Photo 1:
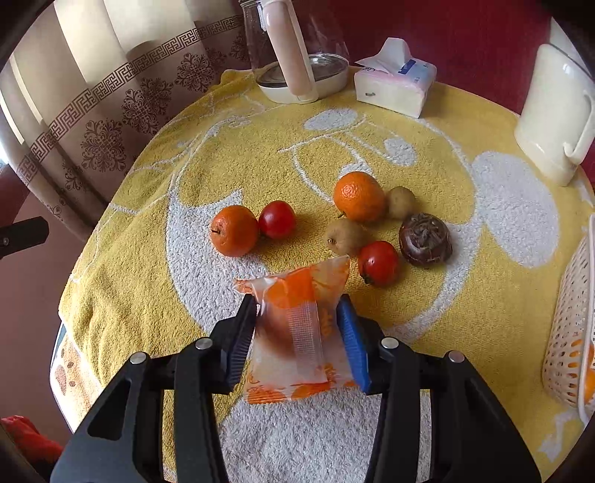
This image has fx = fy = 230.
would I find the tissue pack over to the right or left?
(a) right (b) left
a
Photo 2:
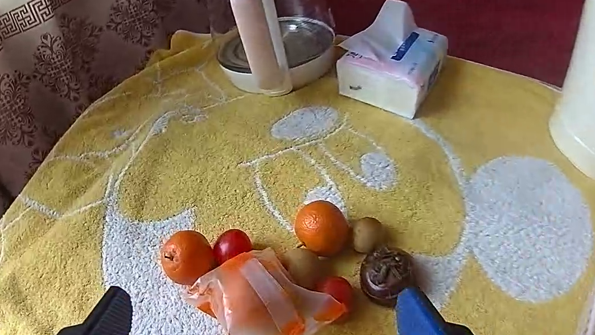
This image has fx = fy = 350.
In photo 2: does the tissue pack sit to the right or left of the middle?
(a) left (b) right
b
